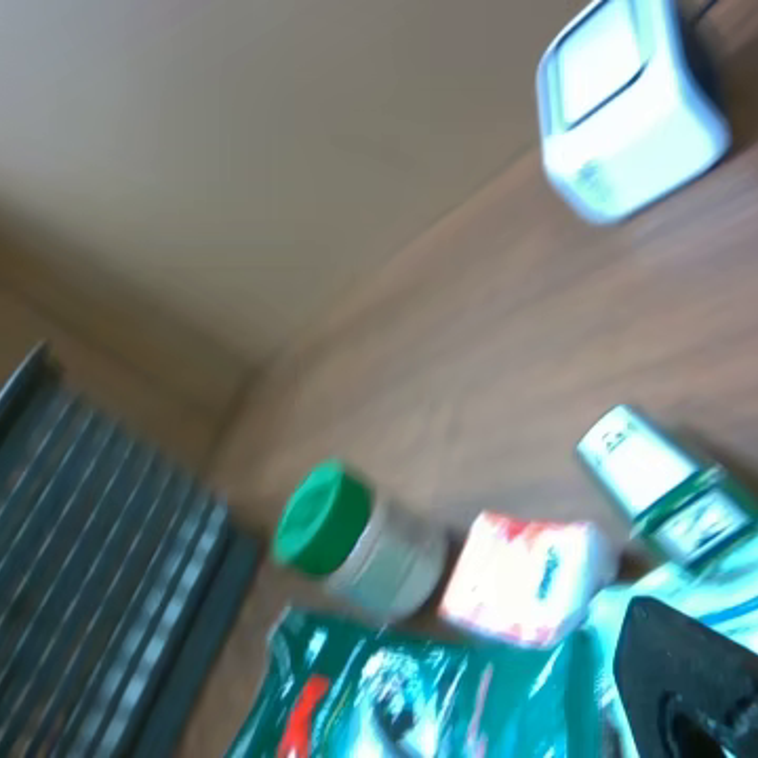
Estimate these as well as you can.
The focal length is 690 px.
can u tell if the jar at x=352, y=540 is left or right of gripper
Right.
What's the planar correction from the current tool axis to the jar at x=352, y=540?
3.3 cm right; 16.3 cm down.
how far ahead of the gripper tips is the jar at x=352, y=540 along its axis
About 22.9 cm.
